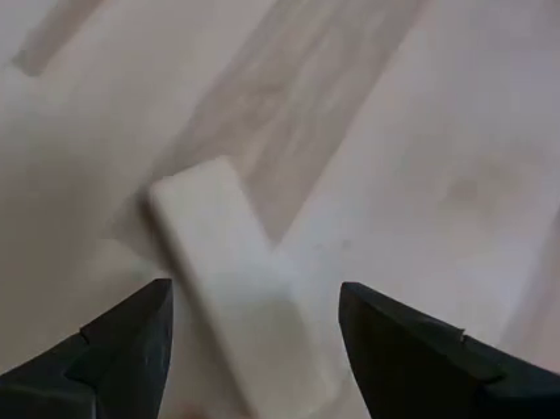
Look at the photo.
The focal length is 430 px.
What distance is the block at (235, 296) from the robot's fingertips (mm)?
22mm
